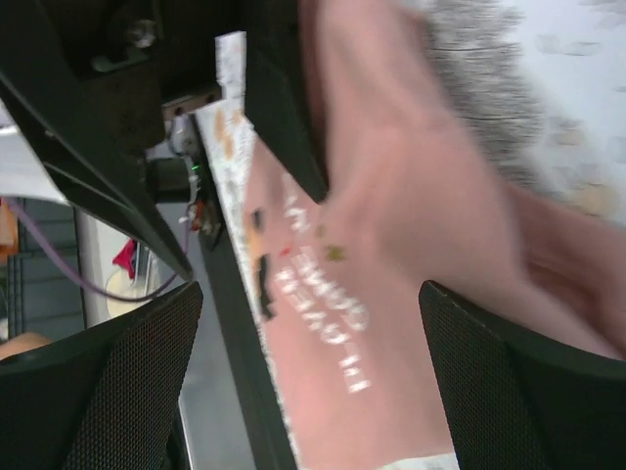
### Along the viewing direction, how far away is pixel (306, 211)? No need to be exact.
22cm

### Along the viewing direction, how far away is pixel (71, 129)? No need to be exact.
13cm

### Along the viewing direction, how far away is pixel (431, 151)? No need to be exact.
14cm

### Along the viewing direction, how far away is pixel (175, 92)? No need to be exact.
20cm

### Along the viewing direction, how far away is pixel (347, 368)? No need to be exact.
20cm

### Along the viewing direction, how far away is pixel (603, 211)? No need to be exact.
13cm

